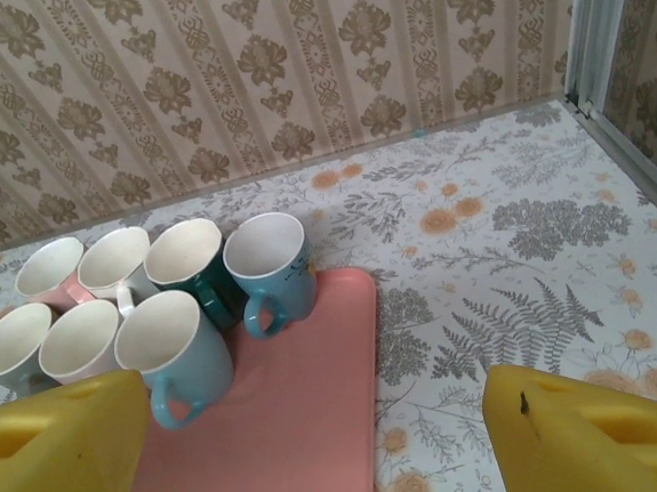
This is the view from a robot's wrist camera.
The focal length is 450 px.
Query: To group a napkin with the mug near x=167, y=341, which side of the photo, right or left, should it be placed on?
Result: left
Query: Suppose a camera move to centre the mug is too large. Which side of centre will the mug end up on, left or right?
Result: right
